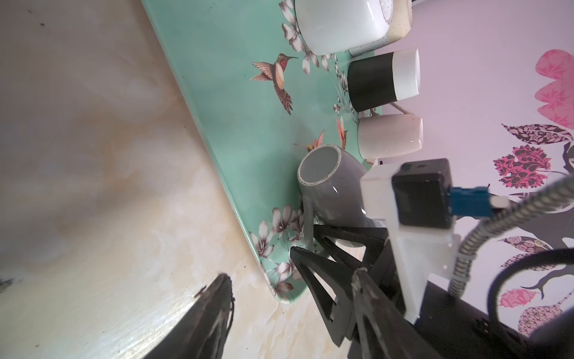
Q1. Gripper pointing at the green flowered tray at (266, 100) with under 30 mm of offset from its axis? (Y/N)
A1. N

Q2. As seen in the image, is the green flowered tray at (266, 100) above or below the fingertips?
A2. Above

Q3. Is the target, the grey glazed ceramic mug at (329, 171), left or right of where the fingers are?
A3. Right

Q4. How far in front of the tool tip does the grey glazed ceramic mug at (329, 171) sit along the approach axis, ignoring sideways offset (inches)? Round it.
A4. Around 4 in

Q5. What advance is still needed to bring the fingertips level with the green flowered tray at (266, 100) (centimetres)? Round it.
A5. Around 14 cm

